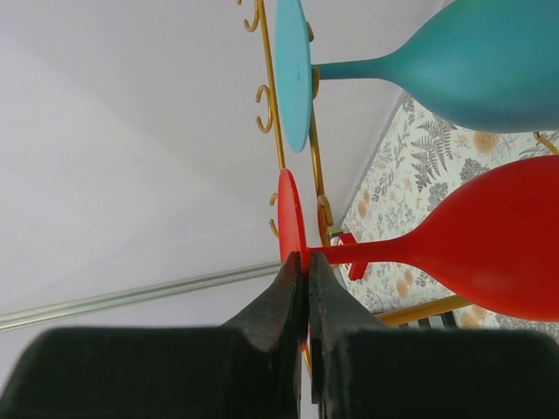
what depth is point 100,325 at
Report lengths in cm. 95.8 centimeters
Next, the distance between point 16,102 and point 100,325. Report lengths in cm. 62.8 centimeters
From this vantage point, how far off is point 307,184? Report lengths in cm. 81.5 centimeters
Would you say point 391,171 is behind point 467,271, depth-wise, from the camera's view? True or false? true
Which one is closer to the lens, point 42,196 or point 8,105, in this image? point 8,105
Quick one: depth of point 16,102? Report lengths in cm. 50.4 centimeters
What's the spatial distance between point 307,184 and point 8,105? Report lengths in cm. 51.7 centimeters
